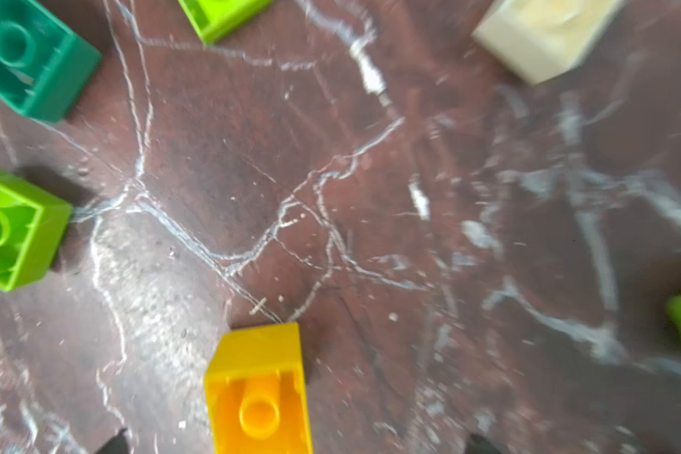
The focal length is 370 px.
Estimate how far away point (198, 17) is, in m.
0.133
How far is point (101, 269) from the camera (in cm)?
15.4
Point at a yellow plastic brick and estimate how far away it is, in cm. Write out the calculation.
Position in the image: (254, 375)
Edges: (208, 404), (305, 393)
Size in pixels = √((305 - 208)² + (404 - 393)²) = 98 px
Real size ≈ 3.2 cm
Depth = focal length × real size / size in pixels = 370 × 3.2 / 98 = 12.1 cm
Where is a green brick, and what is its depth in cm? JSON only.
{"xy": [0, 224], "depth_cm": 13.4}
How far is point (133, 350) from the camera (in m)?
0.159
